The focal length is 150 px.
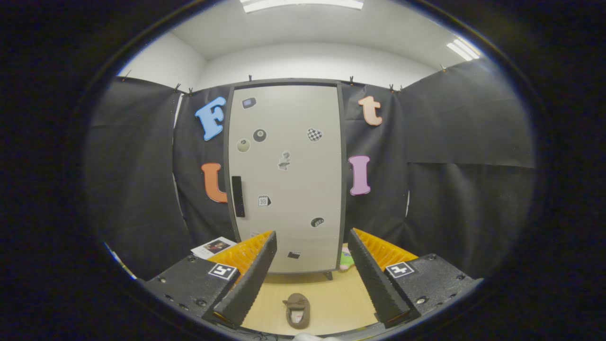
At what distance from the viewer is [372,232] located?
1.094m

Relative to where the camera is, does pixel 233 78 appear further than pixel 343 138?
Yes

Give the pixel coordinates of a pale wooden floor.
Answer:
(336, 298)

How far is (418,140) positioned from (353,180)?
64.3cm

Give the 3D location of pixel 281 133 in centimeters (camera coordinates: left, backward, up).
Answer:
(8.2, -47.0, 14.3)

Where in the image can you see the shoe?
(298, 310)

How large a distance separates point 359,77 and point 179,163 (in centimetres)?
171.6

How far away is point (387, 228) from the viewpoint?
1.082m

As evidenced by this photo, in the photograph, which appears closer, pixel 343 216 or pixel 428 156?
pixel 343 216

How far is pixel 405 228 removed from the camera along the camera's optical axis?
1040mm

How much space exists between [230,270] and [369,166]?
1129 millimetres

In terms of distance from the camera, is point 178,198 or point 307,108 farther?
point 178,198

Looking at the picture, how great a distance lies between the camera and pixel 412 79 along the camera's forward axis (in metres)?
1.038

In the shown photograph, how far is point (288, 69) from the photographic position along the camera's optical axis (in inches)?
39.90

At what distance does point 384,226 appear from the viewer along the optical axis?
1.085 m

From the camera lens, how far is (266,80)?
0.452 metres

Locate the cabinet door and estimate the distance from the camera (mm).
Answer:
(286, 174), 482 mm

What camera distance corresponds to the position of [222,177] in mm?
918

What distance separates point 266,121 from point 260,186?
9.68 inches

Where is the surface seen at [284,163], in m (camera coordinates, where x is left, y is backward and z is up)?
(0.072, -0.478, 0.031)
